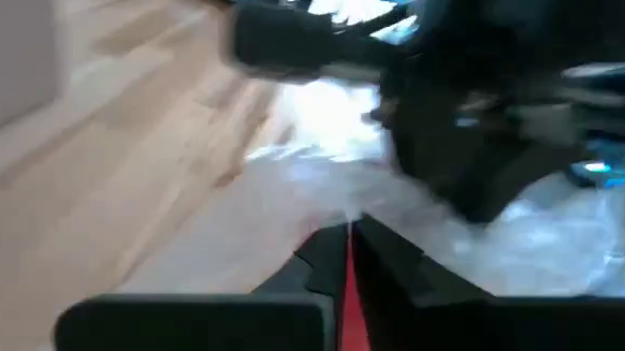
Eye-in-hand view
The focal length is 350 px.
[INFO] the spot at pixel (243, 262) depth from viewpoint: 24.7 cm
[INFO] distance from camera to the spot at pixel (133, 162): 28.3 cm
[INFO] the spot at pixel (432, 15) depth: 11.4 cm
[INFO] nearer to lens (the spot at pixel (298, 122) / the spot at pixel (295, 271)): the spot at pixel (295, 271)
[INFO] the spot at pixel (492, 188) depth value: 13.2 cm
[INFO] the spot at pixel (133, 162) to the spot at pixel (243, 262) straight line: 12.6 cm
